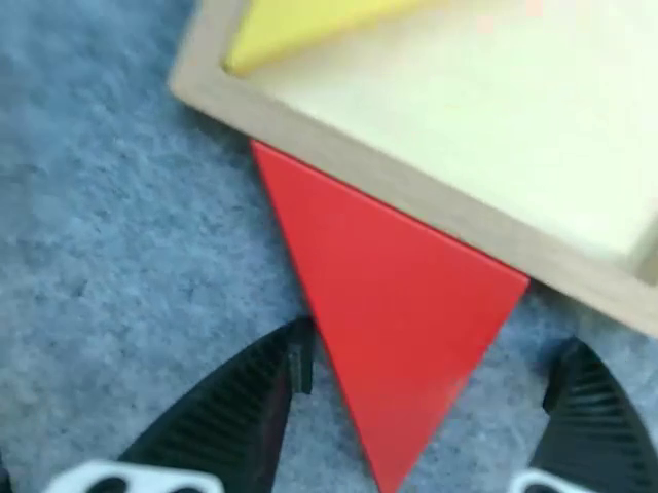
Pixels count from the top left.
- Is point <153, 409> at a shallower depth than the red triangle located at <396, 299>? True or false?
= False.
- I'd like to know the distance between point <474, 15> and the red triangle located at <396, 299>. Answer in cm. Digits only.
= 6.0
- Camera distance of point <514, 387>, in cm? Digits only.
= 11.5
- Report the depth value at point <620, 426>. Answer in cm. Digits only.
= 8.5
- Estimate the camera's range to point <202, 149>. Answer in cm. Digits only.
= 10.7
